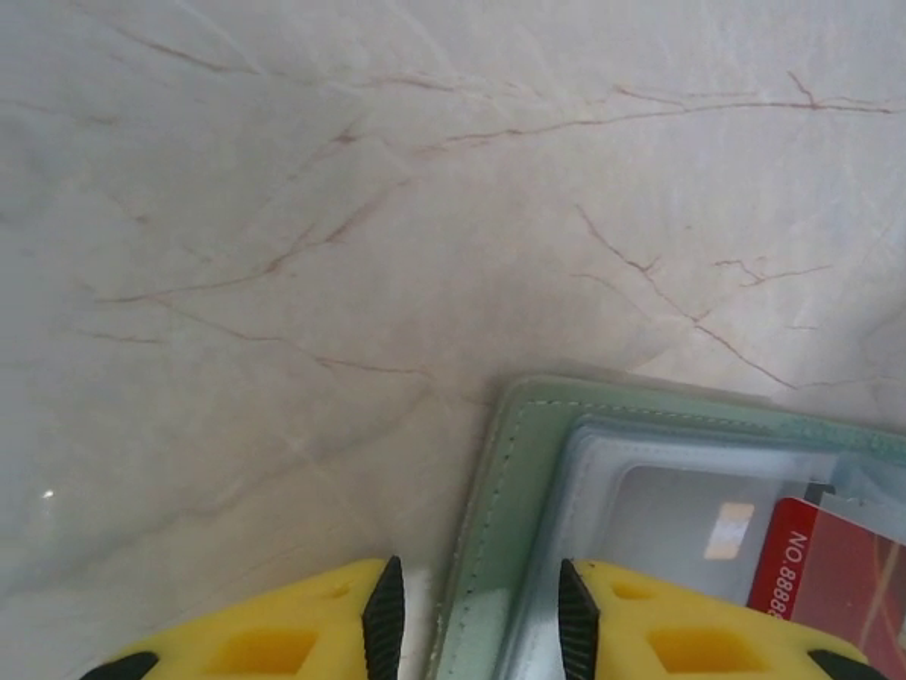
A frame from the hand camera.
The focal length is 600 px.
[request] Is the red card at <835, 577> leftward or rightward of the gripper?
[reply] Right
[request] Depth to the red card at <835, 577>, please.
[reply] 11 cm
